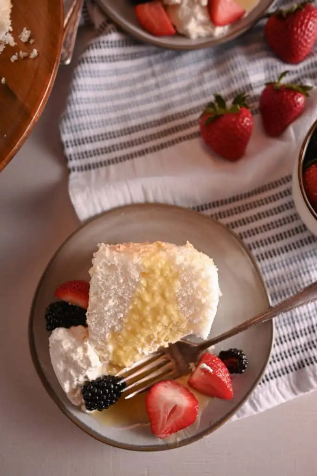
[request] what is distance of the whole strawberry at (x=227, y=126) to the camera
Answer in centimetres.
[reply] 52.5 cm
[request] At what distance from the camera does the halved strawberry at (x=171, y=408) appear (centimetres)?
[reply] 48.0 cm
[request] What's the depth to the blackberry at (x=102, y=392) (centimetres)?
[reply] 47.2 cm
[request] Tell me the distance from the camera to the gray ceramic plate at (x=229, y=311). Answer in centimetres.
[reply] 51.4 cm
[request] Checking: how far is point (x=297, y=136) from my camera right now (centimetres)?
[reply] 54.5 cm
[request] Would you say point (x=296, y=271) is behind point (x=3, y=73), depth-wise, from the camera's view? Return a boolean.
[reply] True
